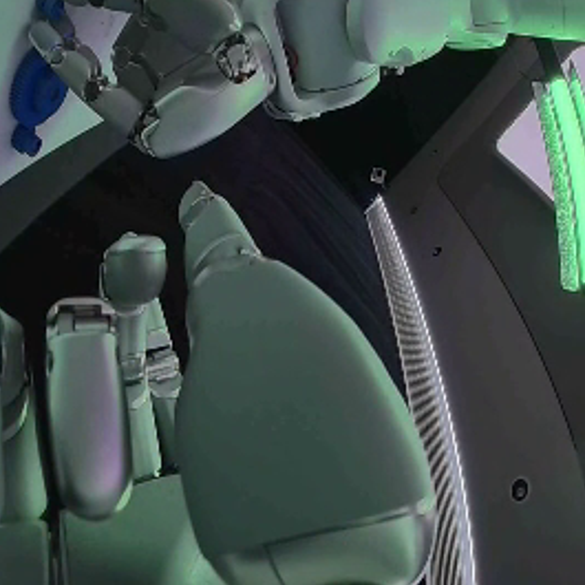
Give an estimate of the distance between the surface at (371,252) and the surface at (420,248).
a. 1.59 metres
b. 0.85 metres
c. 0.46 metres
c
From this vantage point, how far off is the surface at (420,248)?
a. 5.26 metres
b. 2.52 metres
b
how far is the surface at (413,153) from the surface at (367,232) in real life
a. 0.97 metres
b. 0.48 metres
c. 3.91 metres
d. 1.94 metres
a
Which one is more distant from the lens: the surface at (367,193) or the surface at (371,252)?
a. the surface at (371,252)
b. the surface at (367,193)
b
